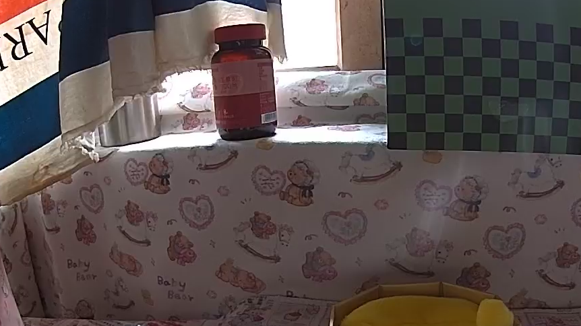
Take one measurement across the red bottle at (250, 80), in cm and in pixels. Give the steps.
True size ≈ 5.5 cm
Edge pixels: (212, 84), (274, 79)
Size in pixels = √((274 - 212)² + (84 - 79)²) = 62 px
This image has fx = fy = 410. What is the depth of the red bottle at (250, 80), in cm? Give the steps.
Distance from the camera = focal length × true size / size in pixels = 410 × 5.5 / 62 = 36.4 cm
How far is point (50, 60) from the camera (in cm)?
33.9
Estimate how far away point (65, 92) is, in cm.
26.5
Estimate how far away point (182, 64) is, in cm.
31.2
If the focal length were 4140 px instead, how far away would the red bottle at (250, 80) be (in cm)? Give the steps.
Distance from the camera = focal length × true size / size in pixels = 4140 × 5.5 / 62 = 367.3 cm
